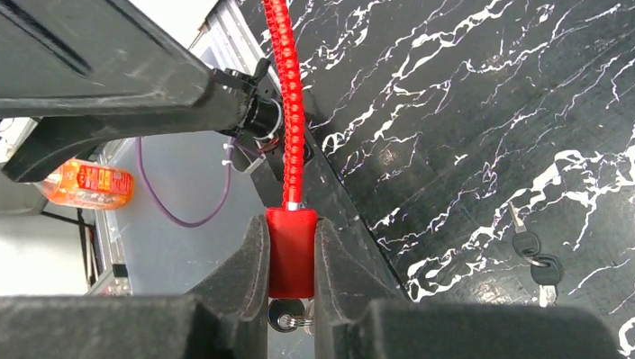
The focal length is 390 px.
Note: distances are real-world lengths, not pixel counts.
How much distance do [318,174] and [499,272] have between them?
25.4 cm

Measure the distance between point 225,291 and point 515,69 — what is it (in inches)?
16.65

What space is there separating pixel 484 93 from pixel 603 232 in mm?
174

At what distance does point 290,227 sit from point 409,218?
335 millimetres

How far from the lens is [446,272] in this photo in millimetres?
415

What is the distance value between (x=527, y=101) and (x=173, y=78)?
0.38 metres

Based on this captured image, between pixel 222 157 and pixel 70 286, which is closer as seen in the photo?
pixel 222 157

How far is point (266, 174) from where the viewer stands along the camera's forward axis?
23.40 inches

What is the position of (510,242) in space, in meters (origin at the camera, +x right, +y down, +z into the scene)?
(0.186, 0.061, 0.385)

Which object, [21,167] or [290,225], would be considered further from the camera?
[21,167]

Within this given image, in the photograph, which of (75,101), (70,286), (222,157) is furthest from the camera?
(70,286)

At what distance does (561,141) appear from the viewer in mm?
375

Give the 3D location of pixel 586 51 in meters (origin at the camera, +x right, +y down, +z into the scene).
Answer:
(0.255, -0.121, 0.376)

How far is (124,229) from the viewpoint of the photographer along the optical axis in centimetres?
81.9

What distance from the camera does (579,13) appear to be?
386 millimetres

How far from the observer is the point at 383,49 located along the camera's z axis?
1.679ft

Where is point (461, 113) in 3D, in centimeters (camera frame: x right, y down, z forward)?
(15.8, -7.2, 43.5)

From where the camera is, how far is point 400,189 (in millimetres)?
462

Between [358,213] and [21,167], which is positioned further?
[358,213]

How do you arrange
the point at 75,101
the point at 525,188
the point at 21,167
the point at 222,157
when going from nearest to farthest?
the point at 75,101 < the point at 21,167 < the point at 525,188 < the point at 222,157

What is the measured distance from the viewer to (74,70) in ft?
0.37

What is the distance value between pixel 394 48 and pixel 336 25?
4.34 inches

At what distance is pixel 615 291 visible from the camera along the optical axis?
33.1cm
